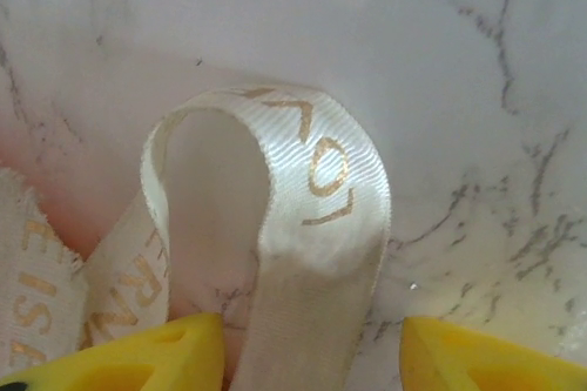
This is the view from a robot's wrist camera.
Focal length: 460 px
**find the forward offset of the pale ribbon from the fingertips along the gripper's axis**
~9 mm

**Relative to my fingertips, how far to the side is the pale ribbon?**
Left by 58 mm

